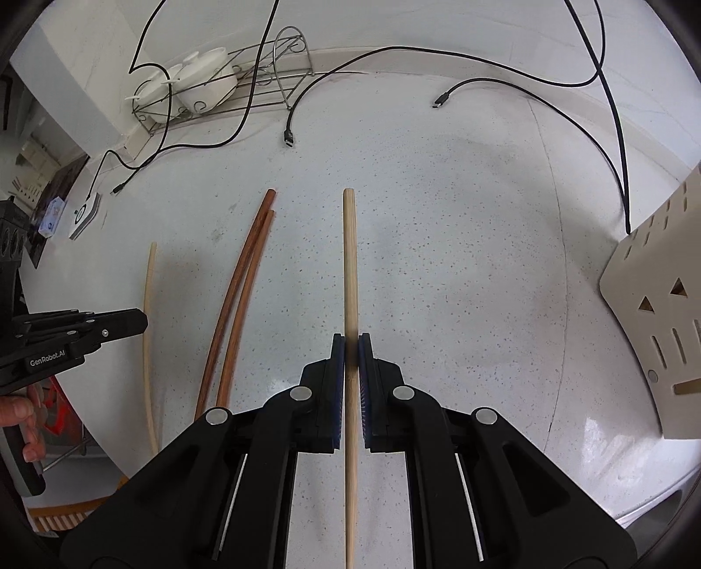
Ranking the spot at pixel 419,355 and the spot at pixel 371,103 by depth, the farther comes out as the spot at pixel 371,103.
The Euclidean distance from the spot at pixel 443,283 to the spot at pixel 487,180 measures 105 mm.
The distance from the camera to the spot at pixel 548,400 is 131 mm.
The z-distance from the camera to the spot at pixel 487,180 is 198 mm.
